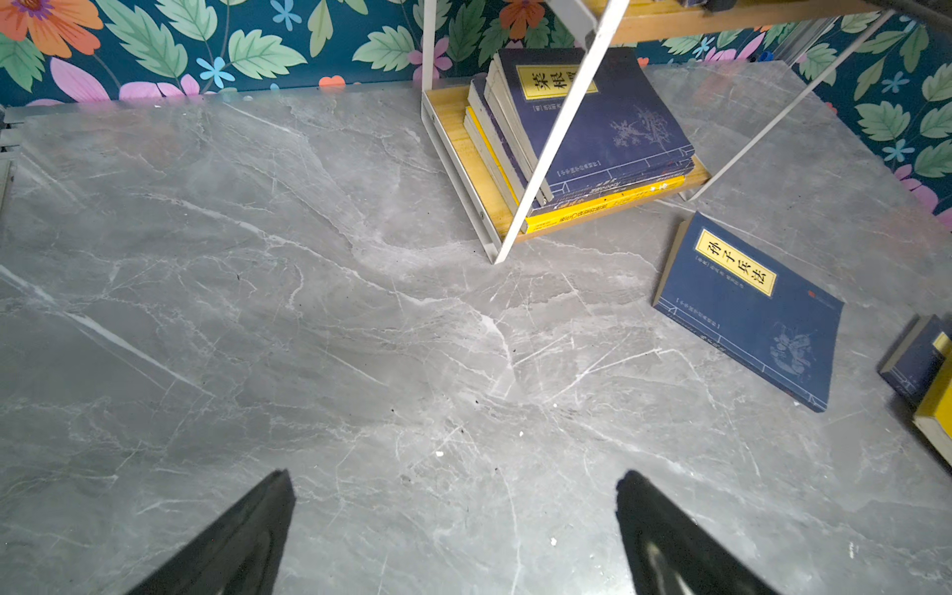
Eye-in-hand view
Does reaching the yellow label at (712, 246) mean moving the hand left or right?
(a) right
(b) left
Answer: (a)
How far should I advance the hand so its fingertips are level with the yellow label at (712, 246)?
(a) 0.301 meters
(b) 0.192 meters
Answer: (a)
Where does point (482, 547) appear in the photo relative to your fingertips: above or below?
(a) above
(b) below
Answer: (b)
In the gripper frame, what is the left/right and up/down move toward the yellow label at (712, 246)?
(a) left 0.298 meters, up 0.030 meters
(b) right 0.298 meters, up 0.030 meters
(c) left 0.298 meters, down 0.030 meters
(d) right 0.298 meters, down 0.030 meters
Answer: (d)
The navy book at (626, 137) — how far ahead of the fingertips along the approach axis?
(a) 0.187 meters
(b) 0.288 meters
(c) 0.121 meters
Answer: (b)
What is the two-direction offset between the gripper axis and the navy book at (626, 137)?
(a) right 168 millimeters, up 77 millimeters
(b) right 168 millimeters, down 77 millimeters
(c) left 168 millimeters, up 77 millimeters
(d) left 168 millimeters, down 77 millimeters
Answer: (a)
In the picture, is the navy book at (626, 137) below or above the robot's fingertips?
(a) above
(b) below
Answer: (a)
